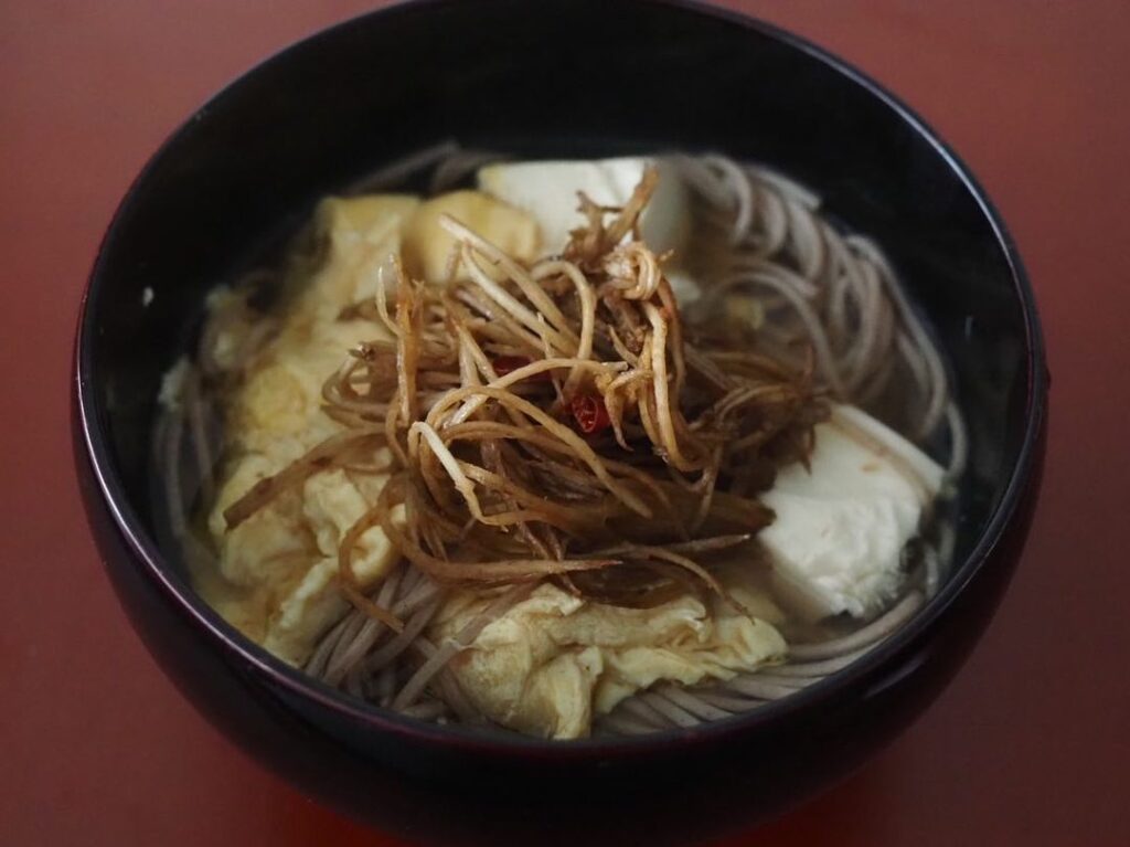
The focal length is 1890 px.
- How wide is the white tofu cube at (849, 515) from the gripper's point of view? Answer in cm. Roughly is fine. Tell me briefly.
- For the white tofu cube at (849, 515), the width is 3 centimetres.
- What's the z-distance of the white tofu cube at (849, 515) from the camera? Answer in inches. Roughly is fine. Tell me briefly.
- The camera sees the white tofu cube at (849, 515) at a depth of 11 inches.
